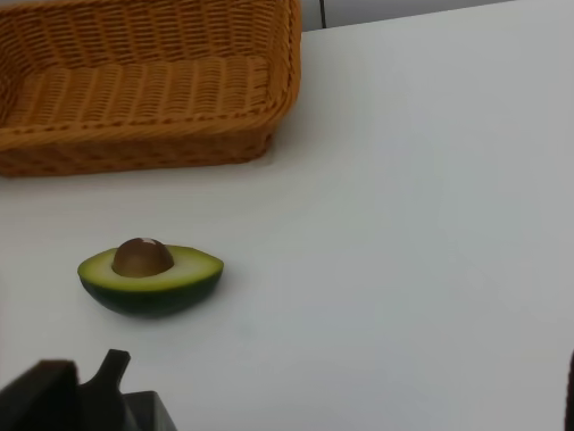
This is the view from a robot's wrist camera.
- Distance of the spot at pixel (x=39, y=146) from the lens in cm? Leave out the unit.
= 50.0
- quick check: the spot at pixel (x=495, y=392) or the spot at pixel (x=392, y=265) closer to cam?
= spot at pixel (x=495, y=392)
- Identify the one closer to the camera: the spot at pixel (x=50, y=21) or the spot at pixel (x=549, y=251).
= spot at pixel (x=549, y=251)
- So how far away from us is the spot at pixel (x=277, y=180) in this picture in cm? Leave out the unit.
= 53.9
